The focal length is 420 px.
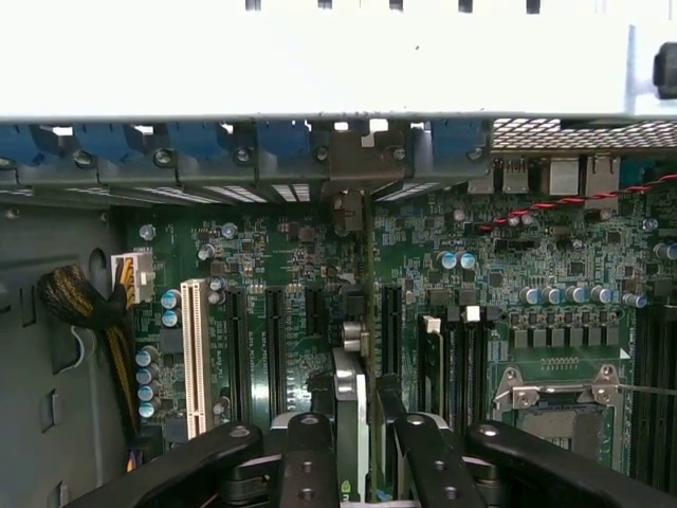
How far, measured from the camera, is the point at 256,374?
0.222 meters

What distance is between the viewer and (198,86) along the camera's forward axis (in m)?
0.067

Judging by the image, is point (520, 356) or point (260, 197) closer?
point (260, 197)

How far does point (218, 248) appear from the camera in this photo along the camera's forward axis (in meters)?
0.216

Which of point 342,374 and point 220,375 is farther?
point 220,375

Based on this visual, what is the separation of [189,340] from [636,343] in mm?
243

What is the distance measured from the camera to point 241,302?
0.709 ft

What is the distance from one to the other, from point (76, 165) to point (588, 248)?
0.783 ft

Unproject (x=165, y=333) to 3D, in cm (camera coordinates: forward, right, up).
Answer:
(21.3, -8.8, -3.8)

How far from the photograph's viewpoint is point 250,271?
0.714 ft

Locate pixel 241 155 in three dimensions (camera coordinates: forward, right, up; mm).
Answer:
(106, -24, 27)

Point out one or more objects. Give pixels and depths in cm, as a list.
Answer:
- gpu [352,418]: 14.7 cm
- blue slot clips [286,142]: 9.7 cm

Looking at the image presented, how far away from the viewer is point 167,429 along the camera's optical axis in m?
0.218

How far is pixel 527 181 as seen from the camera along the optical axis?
0.207 m

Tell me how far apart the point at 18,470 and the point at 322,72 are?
16.8 centimetres

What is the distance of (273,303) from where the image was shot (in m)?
0.218

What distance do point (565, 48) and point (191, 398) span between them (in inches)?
8.14

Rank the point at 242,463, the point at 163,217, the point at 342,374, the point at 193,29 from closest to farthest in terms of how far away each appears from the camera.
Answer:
1. the point at 193,29
2. the point at 242,463
3. the point at 342,374
4. the point at 163,217
